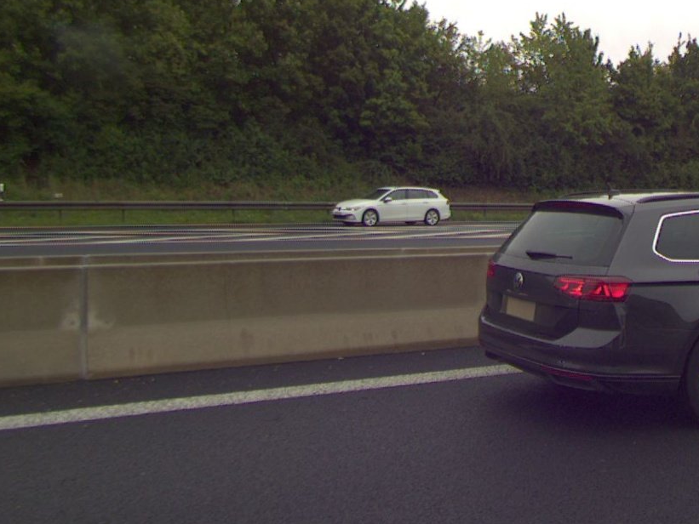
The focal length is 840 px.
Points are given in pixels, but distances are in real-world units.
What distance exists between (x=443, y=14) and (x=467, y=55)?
9.28ft

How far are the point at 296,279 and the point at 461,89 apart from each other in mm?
41232

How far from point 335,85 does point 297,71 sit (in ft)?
6.48

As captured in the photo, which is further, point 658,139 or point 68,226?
point 658,139

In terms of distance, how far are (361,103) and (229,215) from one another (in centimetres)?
1124

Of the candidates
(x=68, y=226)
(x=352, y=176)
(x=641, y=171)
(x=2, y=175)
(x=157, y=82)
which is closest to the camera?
(x=68, y=226)

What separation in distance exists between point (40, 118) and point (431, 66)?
21107 mm

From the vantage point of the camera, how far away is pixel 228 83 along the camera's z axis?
38.8m

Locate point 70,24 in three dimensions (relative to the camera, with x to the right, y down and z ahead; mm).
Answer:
(-11559, -9730, 37466)

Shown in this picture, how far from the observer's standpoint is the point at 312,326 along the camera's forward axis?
7.33 metres

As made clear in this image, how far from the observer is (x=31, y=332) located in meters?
6.65

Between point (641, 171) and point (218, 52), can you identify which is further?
point (641, 171)

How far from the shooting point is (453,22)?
1920 inches

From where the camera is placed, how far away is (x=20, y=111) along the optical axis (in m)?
34.6

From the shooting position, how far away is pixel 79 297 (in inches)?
269

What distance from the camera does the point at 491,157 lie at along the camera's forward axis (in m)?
44.0

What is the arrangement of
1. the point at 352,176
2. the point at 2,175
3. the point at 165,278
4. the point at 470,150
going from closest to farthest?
the point at 165,278, the point at 2,175, the point at 352,176, the point at 470,150

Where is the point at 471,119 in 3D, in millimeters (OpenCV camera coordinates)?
(6660, -7536, 45498)

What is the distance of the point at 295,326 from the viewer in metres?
7.28

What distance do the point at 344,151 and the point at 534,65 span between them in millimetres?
14820

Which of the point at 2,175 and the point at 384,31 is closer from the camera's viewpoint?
the point at 2,175

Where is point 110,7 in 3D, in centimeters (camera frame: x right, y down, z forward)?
(-1029, -1078, 3851)

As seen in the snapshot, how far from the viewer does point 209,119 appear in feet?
124
